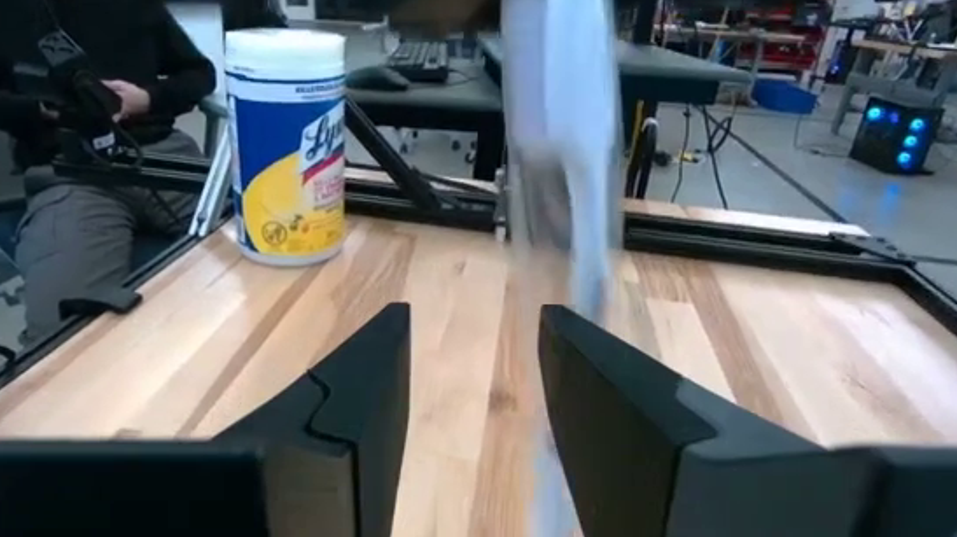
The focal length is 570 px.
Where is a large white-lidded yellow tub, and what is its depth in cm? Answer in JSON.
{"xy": [287, 140], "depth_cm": 49.7}
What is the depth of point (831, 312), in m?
0.529
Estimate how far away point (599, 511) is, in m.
0.078
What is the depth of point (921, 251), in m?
2.769
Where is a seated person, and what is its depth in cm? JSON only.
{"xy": [20, 121], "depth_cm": 117.3}
